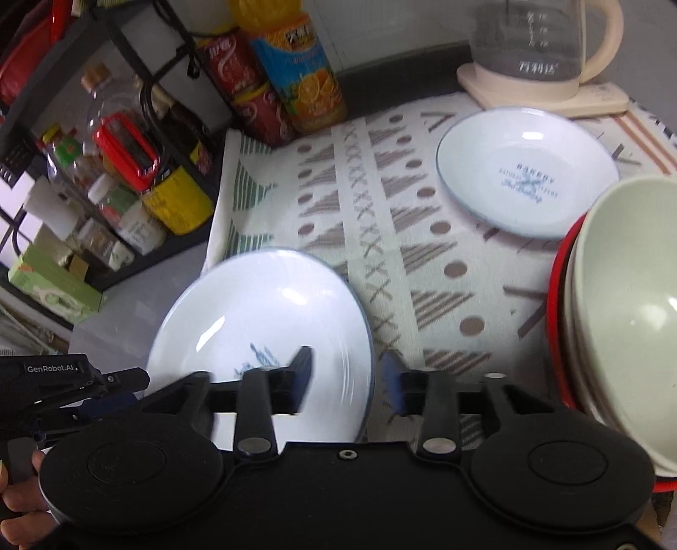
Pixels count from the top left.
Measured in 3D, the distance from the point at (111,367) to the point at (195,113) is 0.374m.
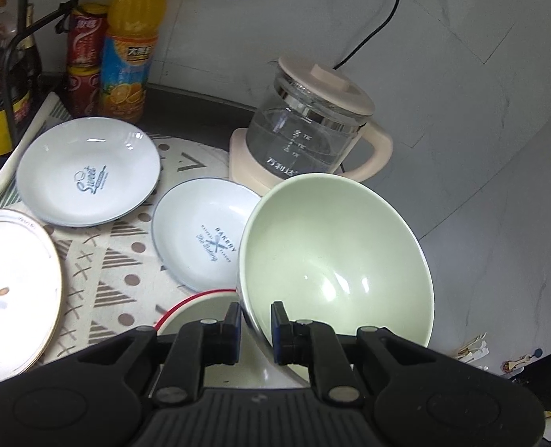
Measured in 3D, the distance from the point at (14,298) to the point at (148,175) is 0.226m.
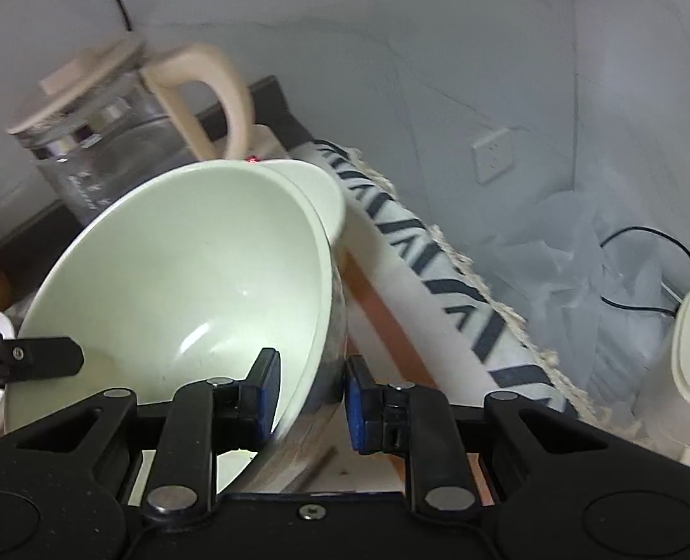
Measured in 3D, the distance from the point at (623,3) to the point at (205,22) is 0.623m.
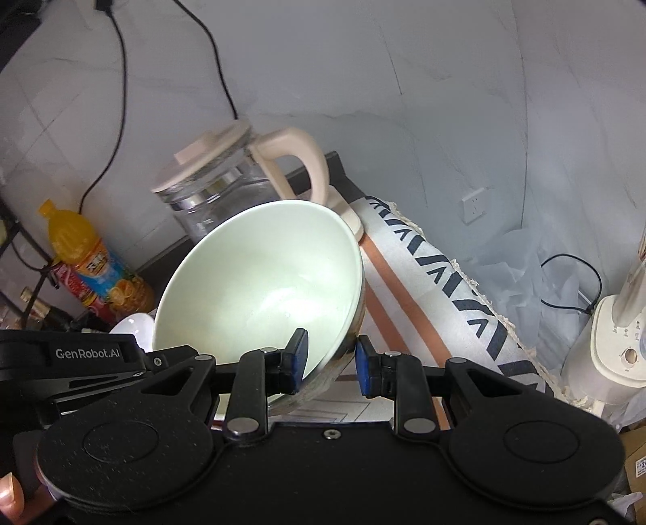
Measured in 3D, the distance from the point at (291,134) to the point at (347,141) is 0.240m.
